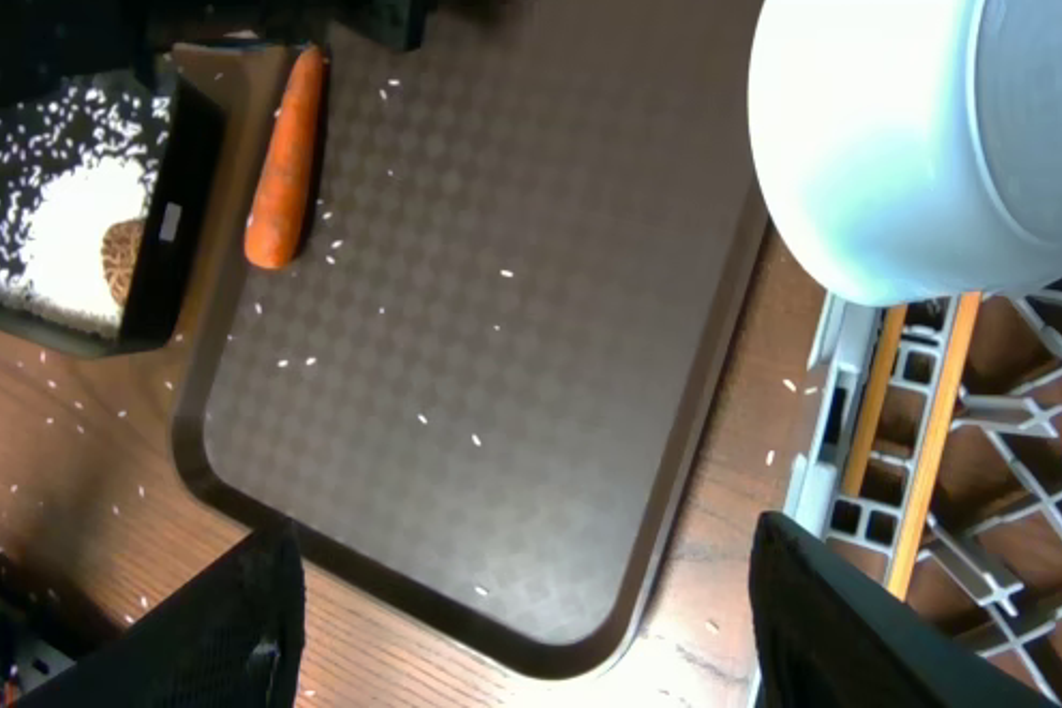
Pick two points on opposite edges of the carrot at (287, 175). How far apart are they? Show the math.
Physical size ≈ 13.4 cm
Opposite edges: (263, 267), (320, 52)
Apparent size = √((320 - 263)² + (267 - 52)²) = 222 px
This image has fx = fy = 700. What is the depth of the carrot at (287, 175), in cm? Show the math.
Depth = focal length × physical size / apparent size = 700 × 13.4 / 222 = 42.3 cm
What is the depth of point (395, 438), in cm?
37.7
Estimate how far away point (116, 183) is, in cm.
47.2
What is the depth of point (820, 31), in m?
0.171
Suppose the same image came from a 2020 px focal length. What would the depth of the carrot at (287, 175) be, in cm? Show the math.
Depth = focal length × physical size / apparent size = 2020 × 13.4 / 222 = 121.9 cm
